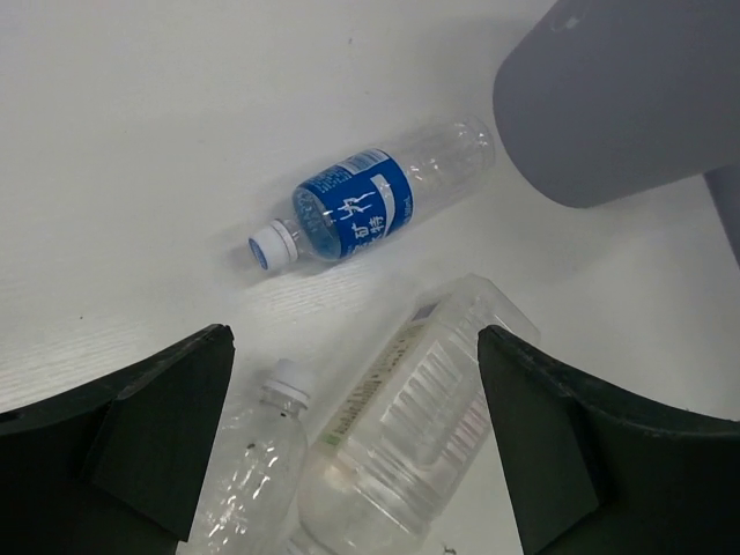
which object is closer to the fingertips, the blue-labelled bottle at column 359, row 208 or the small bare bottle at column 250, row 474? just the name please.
the blue-labelled bottle
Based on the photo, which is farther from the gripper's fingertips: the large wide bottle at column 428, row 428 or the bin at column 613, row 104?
the bin
